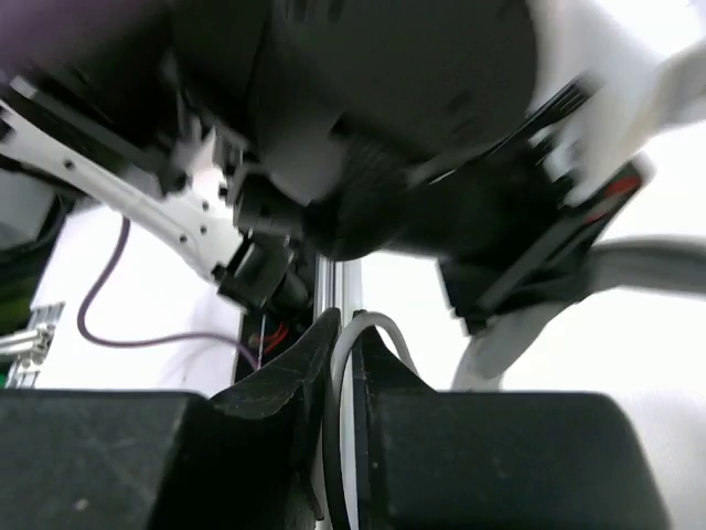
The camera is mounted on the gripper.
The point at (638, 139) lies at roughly 0.130 m from the camera.
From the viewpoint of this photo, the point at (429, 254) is 0.175 m away.
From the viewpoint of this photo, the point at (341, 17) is 0.072 m away.
